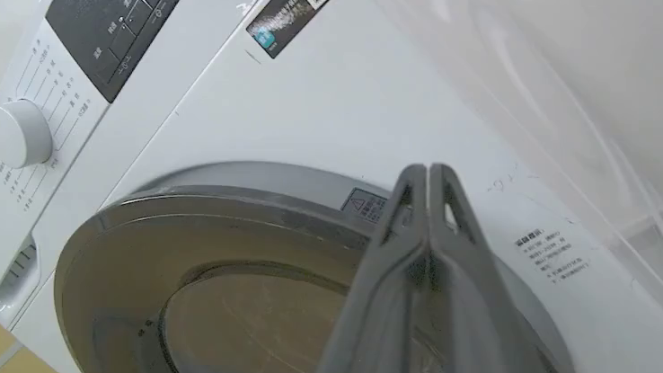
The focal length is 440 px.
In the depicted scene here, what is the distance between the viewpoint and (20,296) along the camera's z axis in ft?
1.787

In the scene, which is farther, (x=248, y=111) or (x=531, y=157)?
(x=248, y=111)

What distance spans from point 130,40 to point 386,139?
18.9 cm

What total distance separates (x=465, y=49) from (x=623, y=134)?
1.782ft

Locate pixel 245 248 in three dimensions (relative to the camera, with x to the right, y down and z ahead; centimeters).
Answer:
(-5.7, 4.1, 32.1)

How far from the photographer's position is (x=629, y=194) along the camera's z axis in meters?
0.456

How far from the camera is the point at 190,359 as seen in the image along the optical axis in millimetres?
508

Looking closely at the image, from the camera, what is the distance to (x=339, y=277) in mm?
315

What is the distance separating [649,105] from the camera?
0.633 meters

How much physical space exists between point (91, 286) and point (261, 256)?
183 millimetres

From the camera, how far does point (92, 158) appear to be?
0.396 meters

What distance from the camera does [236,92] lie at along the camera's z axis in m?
0.305

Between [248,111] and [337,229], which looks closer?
[337,229]

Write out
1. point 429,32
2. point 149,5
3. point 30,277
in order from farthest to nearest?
point 30,277 → point 149,5 → point 429,32

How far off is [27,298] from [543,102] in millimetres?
583

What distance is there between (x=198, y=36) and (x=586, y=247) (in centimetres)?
28.8

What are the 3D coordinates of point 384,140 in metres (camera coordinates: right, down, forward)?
(0.033, -0.030, 0.280)

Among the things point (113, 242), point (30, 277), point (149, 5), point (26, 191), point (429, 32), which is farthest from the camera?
point (30, 277)

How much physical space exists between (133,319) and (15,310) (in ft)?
0.635

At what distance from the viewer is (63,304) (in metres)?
0.443

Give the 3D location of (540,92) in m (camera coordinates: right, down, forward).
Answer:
(0.223, -0.102, 0.435)

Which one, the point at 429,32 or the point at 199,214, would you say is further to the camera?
the point at 199,214

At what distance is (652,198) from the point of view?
603 millimetres
